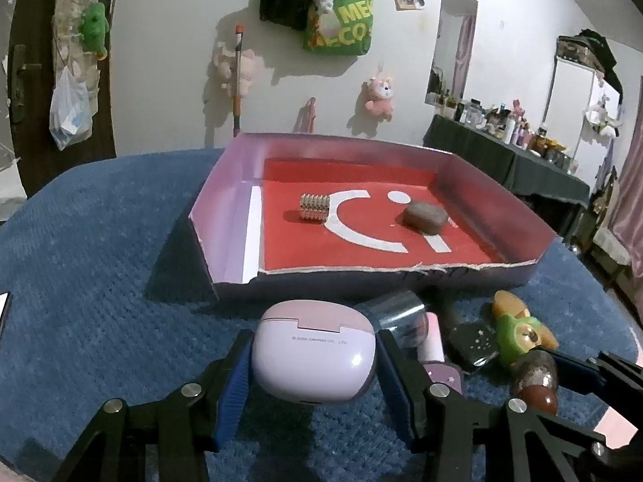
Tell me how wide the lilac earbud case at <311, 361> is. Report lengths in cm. About 4.8 cm.
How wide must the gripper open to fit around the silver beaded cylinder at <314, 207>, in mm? About 30 mm.
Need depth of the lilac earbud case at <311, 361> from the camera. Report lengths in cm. About 9.8 cm.
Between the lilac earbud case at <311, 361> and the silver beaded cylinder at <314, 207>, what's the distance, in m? About 0.200 m.
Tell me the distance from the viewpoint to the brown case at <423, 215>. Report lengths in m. About 0.287 m.
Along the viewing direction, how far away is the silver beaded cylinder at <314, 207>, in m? About 0.274 m.
